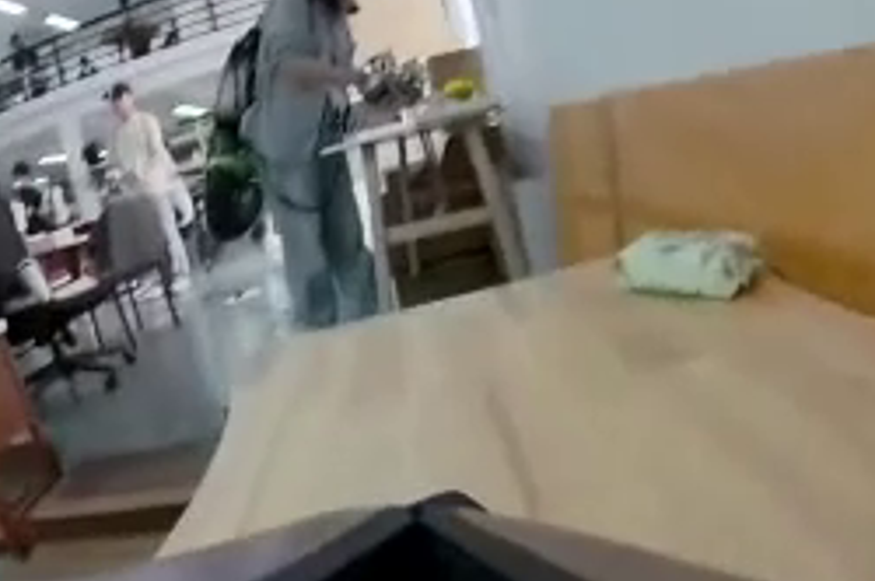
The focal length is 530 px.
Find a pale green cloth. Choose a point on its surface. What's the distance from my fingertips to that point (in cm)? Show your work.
Where the fingertips would meet: pixel (380, 495), depth: about 10.7 cm
Pale green cloth: pixel (687, 260), depth: about 60.5 cm
Forward = object depth - fingertip depth = 60.5 - 10.7 = 49.8 cm
Right of the fingertips: about 34.3 cm
Down from the fingertips: about -3.6 cm
Distance = sqrt(forward^2 + right^2 + down^2) = sqrt(49.8^2 + 34.3^2 + (-3.6)^2) = 60.6 cm
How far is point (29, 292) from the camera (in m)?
2.102
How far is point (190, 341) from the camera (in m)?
2.642
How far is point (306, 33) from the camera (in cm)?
162.6
